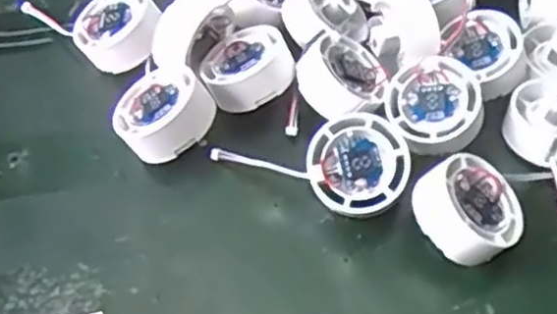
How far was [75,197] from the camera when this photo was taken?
398 millimetres

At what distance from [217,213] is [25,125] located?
128mm

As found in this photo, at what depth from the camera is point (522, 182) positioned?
1.381 feet

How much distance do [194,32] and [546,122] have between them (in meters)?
0.213

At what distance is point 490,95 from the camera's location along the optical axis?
450mm

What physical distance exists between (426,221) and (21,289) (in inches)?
8.15

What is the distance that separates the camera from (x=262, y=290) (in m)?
0.370

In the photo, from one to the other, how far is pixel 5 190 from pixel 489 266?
26.6 cm

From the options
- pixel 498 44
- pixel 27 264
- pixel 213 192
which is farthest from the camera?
pixel 498 44

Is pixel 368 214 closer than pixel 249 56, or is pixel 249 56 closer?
pixel 368 214

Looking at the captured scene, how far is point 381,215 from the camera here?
0.409m

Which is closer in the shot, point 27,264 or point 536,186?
point 27,264

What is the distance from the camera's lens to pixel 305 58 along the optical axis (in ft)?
1.421

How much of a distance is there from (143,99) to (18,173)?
8.2 centimetres

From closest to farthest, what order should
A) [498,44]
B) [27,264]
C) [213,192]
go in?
[27,264], [213,192], [498,44]

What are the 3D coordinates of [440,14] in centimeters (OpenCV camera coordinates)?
(10.4, -9.2, 46.6)

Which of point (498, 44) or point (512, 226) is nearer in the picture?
point (512, 226)

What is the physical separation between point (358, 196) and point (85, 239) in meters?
0.145

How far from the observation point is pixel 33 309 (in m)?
0.358

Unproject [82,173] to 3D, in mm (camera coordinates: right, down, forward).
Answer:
(-112, 9, 413)

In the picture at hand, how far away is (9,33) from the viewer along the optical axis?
18.99 inches

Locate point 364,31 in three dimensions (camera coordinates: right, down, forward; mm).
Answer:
(57, -82, 478)

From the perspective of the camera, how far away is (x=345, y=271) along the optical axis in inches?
15.07
